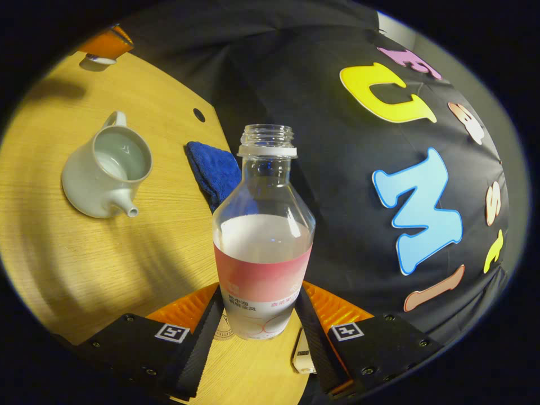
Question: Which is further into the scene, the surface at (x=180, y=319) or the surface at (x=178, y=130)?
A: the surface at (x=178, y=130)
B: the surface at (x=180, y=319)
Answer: A

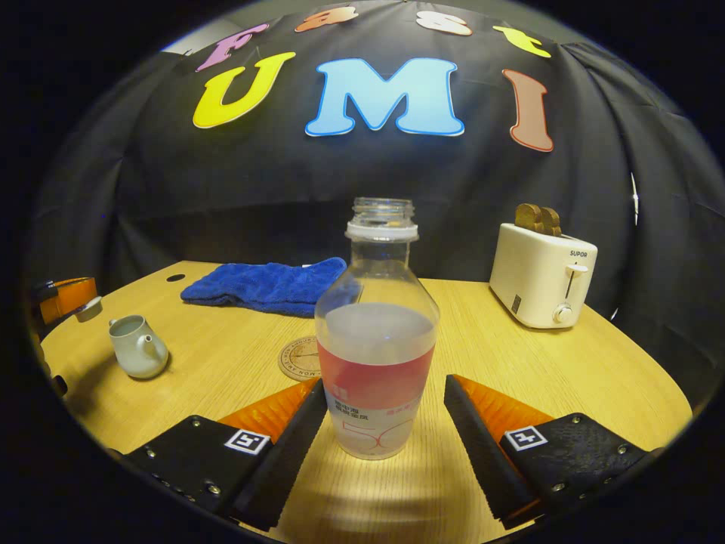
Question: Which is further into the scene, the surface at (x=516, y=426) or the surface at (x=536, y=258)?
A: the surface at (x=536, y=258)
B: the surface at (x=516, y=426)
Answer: A

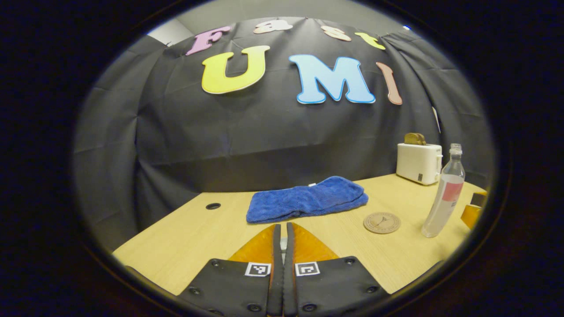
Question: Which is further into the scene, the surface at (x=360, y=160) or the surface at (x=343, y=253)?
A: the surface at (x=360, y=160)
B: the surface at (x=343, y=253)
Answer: A

